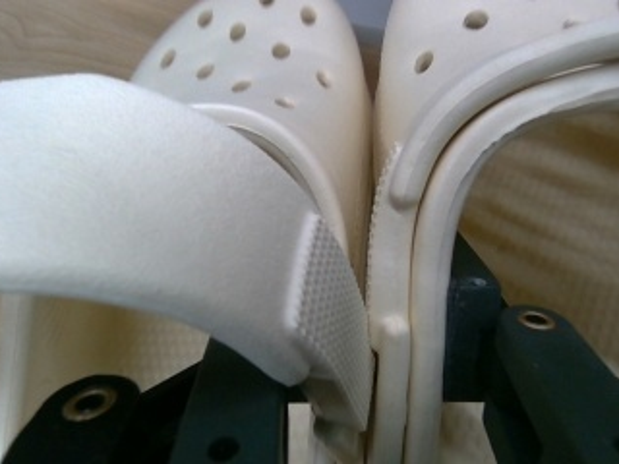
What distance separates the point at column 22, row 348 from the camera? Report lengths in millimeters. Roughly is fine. roughly 128 mm
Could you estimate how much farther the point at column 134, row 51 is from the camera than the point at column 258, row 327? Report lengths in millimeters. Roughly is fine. roughly 221 mm
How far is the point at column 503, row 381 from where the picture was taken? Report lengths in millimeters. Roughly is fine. roughly 71 mm
